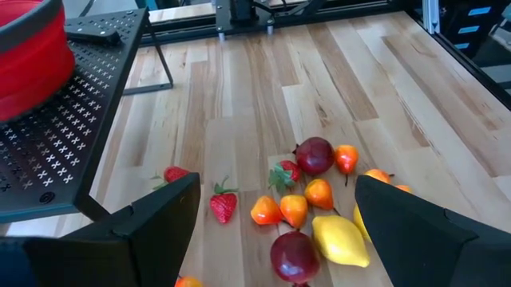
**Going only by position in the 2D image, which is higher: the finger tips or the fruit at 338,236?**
The finger tips

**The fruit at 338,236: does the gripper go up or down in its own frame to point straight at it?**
Down

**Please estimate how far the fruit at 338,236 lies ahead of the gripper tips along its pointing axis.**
Around 11.4 centimetres

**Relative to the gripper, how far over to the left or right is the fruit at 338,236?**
7.0 centimetres right

